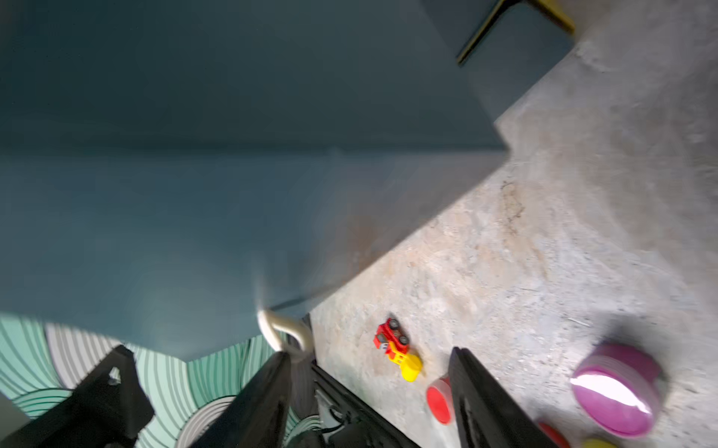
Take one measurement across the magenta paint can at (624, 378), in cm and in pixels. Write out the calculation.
Real size ≈ 4.4 cm
Opposite edges: (600, 425), (639, 350)
Size in pixels = √((639 − 600)² + (425 − 350)²) = 85 px
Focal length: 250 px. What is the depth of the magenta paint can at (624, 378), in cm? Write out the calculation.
Depth = focal length × real size / size in pixels = 250 × 4.4 / 85 = 12.9 cm
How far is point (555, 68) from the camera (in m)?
0.154
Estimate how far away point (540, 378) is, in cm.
18.2
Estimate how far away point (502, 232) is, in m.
0.193
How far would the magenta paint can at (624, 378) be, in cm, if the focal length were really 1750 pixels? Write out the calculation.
Depth = focal length × real size / size in pixels = 1750 × 4.4 / 85 = 90.6 cm
